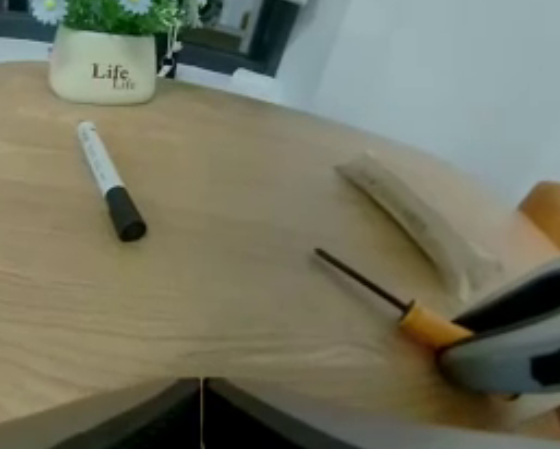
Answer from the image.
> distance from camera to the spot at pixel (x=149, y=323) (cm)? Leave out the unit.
14.5
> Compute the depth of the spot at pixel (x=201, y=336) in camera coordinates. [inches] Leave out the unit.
6.0
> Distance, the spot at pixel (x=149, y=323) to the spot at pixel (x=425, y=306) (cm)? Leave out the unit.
20.1
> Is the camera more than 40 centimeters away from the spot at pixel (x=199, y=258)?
No.
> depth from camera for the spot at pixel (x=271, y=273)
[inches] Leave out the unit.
8.2
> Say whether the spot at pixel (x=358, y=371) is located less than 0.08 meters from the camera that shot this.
No.
